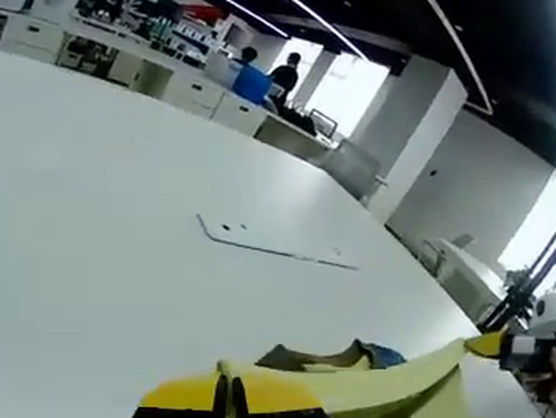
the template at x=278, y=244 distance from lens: 0.43 m
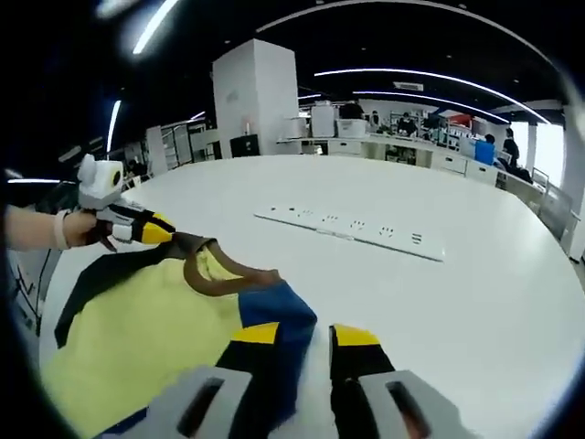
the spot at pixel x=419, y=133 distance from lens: 4.13 m
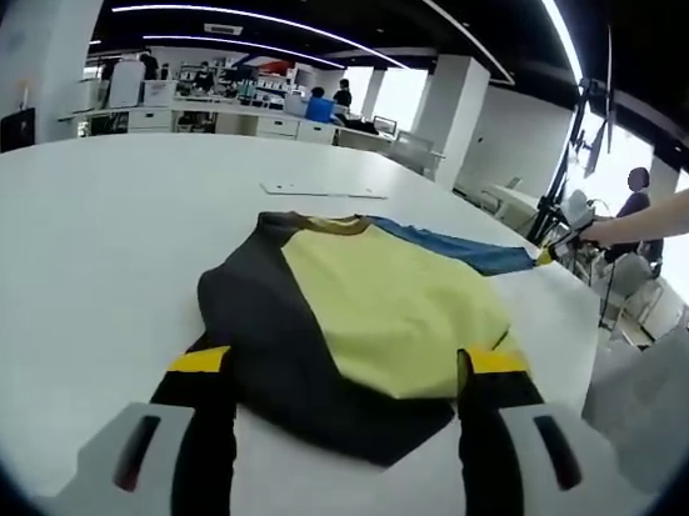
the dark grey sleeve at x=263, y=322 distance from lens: 0.19 m
